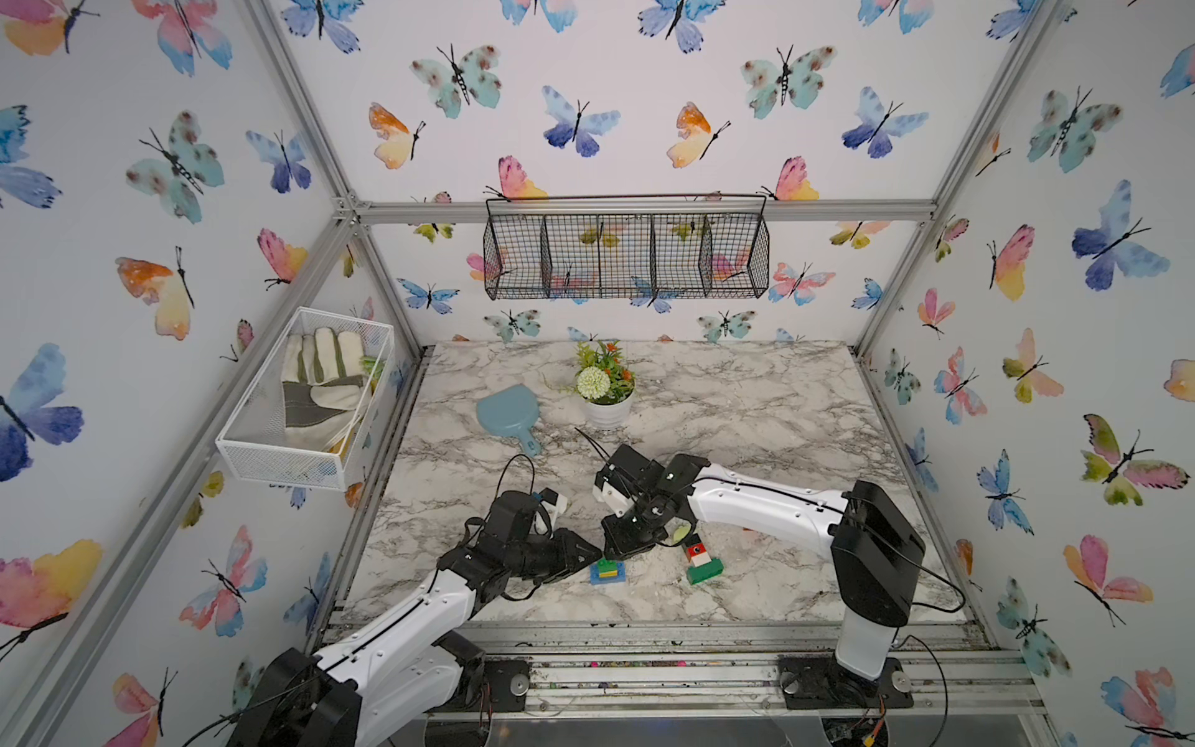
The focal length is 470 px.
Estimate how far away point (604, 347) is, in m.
0.982
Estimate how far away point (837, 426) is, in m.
1.087
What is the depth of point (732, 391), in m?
1.155
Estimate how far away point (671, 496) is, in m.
0.594
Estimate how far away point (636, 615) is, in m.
0.827
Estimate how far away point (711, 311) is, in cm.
120.1
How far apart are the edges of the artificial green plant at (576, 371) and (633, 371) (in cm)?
13.6
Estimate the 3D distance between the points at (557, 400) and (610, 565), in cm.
45.1
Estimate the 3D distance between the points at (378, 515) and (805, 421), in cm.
95.0
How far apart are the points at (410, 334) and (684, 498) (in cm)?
91.4
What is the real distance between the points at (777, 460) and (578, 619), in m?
0.529
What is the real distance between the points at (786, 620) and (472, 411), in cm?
78.6
